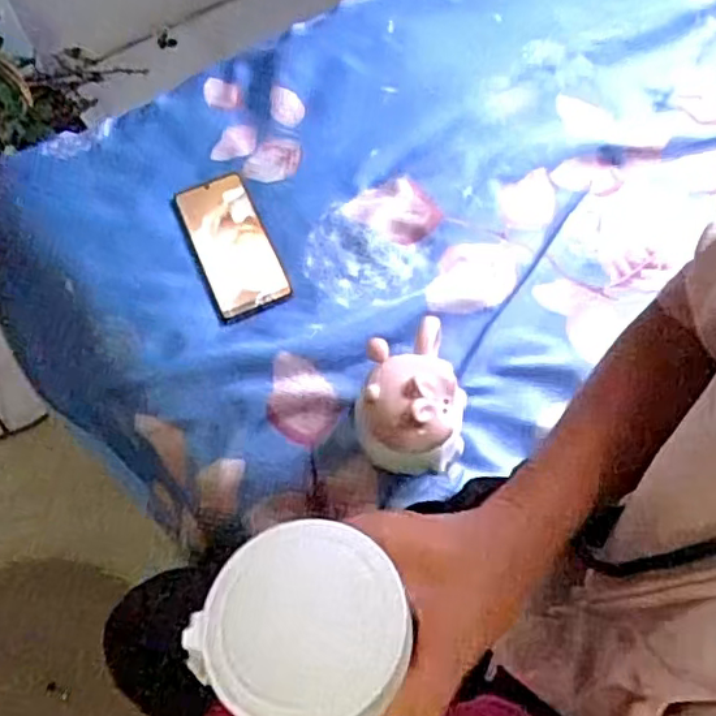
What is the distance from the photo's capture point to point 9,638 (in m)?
1.16

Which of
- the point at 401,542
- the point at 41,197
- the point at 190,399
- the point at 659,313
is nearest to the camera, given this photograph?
the point at 401,542

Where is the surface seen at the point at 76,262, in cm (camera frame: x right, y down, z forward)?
(-27.3, -9.6, 74.6)

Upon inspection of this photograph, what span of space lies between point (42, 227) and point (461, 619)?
2.051ft

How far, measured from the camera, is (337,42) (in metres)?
0.83

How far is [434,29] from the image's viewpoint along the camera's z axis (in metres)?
0.86

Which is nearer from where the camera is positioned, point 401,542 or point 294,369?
point 401,542

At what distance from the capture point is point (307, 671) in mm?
265

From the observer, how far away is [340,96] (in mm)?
817

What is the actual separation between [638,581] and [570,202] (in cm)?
52.8

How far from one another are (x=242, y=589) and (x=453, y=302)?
19.27 inches

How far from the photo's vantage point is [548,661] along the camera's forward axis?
460 millimetres

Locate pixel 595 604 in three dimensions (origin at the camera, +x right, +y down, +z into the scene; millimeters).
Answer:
(119, 120, 376)

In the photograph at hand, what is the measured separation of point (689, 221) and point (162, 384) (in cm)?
55.7

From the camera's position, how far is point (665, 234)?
0.77 metres

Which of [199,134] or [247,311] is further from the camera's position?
[199,134]

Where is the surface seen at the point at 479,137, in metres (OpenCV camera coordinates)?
(0.138, -0.248, 0.820)

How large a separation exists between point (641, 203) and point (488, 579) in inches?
22.64

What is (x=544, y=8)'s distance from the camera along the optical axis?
0.88m

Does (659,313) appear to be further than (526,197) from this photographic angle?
No

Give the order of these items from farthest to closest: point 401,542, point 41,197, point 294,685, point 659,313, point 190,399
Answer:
point 41,197 → point 190,399 → point 659,313 → point 401,542 → point 294,685

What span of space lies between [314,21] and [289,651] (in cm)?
77.9

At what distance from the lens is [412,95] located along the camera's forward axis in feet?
2.72
